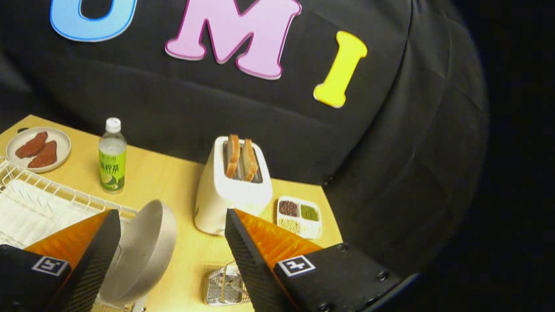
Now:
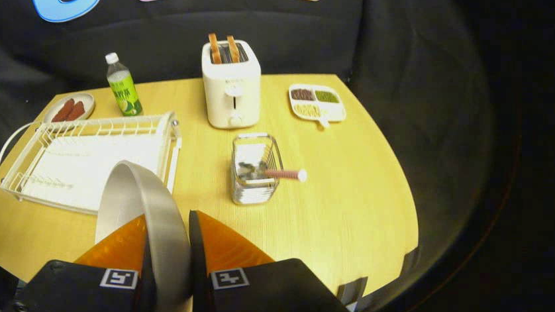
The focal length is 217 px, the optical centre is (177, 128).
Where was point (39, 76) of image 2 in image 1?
[20, 84]
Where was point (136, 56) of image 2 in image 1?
[134, 114]
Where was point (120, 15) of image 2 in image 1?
[136, 60]
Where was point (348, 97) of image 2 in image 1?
[327, 214]
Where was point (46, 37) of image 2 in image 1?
[46, 47]
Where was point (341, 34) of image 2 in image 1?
[341, 142]
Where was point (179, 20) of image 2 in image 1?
[196, 91]
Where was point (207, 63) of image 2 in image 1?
[219, 171]
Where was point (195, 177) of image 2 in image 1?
[166, 284]
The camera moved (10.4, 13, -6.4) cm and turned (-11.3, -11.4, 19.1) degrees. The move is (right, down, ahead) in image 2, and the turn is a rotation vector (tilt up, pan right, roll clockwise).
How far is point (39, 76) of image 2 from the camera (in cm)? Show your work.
Same point in image 1: (20, 84)
Lens distortion: too large to triangulate
Depth ≈ 81.0 cm
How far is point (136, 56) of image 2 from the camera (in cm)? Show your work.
Same point in image 1: (134, 114)
Lens distortion: too large to triangulate
Depth ≈ 73.5 cm
